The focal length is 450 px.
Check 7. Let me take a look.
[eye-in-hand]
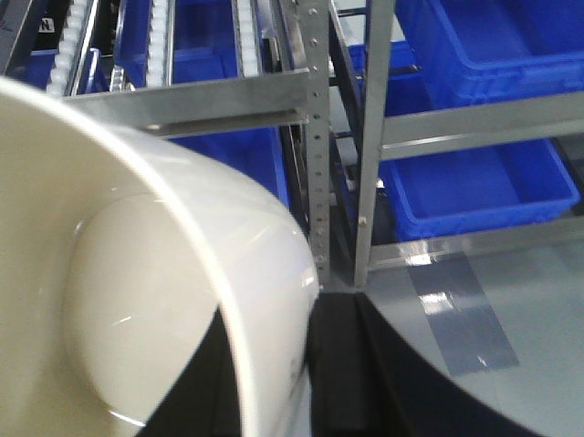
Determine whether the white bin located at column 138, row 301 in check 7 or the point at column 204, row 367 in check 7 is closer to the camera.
the point at column 204, row 367 in check 7
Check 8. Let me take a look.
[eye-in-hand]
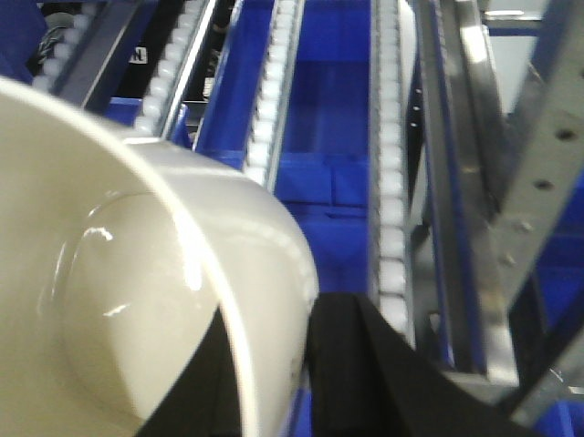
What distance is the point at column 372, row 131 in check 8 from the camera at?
53.6 centimetres
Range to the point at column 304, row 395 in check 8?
10.6 centimetres
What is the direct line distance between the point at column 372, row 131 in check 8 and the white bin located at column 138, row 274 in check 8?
41.5 centimetres
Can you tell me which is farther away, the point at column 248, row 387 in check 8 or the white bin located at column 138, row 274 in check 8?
the white bin located at column 138, row 274 in check 8
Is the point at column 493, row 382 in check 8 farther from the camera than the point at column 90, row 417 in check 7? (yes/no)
yes
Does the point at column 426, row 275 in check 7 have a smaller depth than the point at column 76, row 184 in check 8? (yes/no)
no
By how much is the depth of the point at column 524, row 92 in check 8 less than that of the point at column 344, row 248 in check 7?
93.5 centimetres
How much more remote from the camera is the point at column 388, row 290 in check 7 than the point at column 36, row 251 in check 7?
105.5 centimetres
